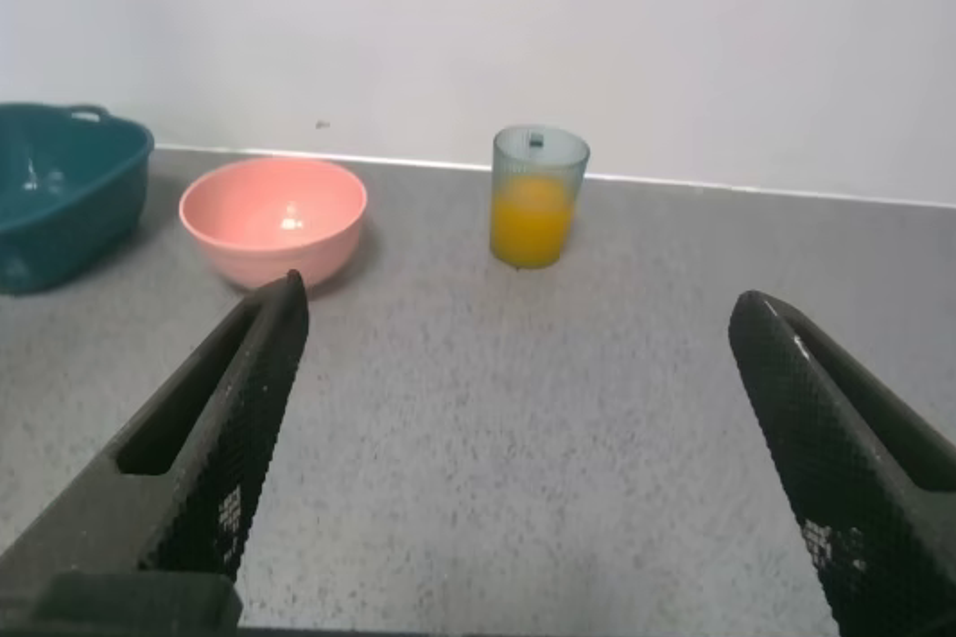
Input: in this photo, which way does the orange liquid located at (531, 218) have to slide to end up at the pink bowl located at (271, 209): right or left?
Output: left
Input: Quick check: is the orange liquid located at (531, 218) more than 100 mm wide? Answer yes or no.
Output: No
